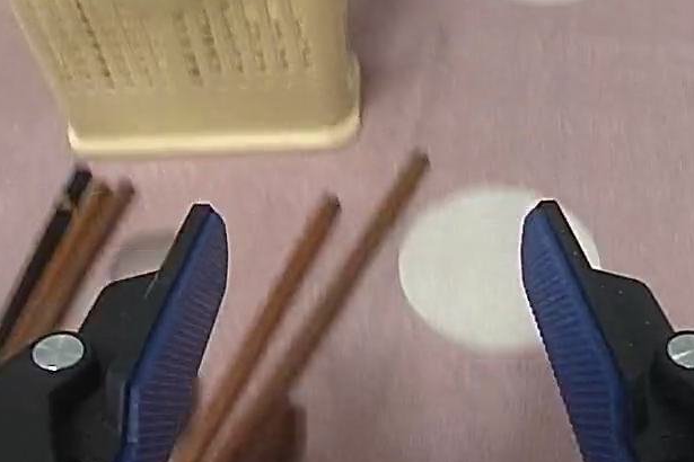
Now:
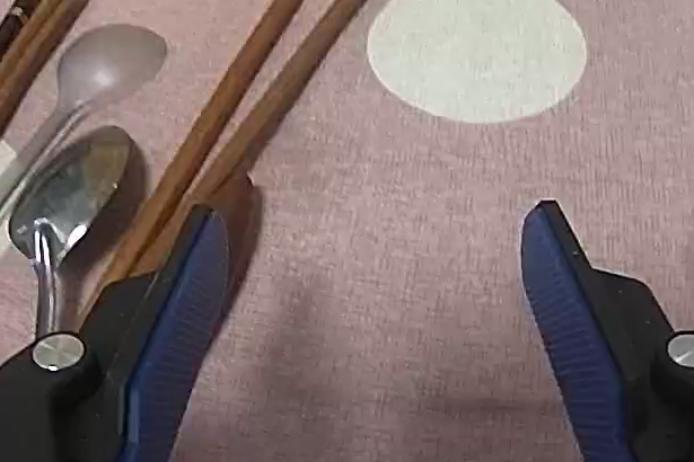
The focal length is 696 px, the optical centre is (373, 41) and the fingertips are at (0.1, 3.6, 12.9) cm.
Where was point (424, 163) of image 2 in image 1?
[449, 388]
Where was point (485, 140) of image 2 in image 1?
[504, 367]
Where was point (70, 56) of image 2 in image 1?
[119, 262]
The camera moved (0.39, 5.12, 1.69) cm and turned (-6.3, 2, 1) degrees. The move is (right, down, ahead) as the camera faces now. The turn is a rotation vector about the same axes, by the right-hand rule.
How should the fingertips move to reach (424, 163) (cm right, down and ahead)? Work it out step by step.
Same point in image 1: (449, 388)
Lens distortion: too large to triangulate
Depth ≈ 19.0 cm
Right of the camera = (x − centre x) × depth ÷ focal length = (424 − 373) × 19.0 ÷ 696 = 1.4 cm
Down from the camera = (y − centre y) × depth ÷ focal length = (163 − 41) × 19.0 ÷ 696 = 3.3 cm
From the fingertips = (right, down, depth) − fingertips = (1.4, 3.3, 19.0) − (0.1, 3.6, 12.9) = (1.3, -0.3, 6.1) cm
Is that point where the fingertips would close? no
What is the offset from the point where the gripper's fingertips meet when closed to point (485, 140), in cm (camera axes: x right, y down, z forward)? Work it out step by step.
Same point in image 1: (504, 367)
Lens distortion: too large to triangulate
Depth ≈ 19.5 cm
Right of the camera = (x − centre x) × depth ÷ focal length = (485 − 373) × 19.5 ÷ 696 = 3.1 cm
Down from the camera = (y − centre y) × depth ÷ focal length = (140 − 41) × 19.5 ÷ 696 = 2.8 cm
From the fingertips = (right, down, depth) − fingertips = (3.1, 2.8, 19.5) − (0.1, 3.6, 12.9) = (3.0, -0.8, 6.6) cm
Is that point where the fingertips would close? no
